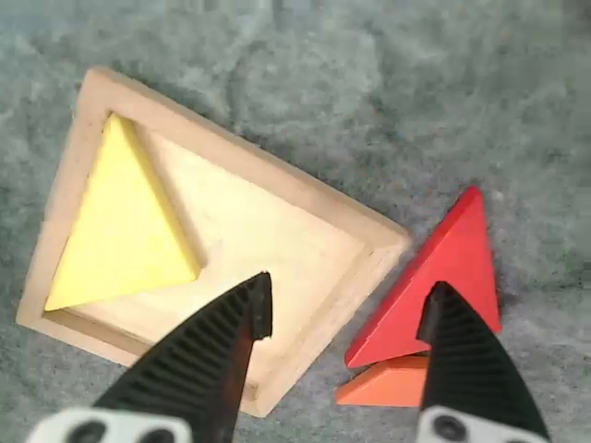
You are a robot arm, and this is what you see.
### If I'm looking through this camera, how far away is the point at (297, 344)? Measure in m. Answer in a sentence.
It's about 0.185 meters away.

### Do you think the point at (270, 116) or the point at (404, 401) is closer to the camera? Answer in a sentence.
The point at (270, 116) is nearer.

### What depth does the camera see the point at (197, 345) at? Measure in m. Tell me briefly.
Somewhere near 0.094 meters.

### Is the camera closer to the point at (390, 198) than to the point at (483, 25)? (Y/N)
N.

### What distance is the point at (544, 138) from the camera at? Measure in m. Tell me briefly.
Around 0.146 meters.

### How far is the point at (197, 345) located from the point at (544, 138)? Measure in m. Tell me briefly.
About 0.133 meters apart.

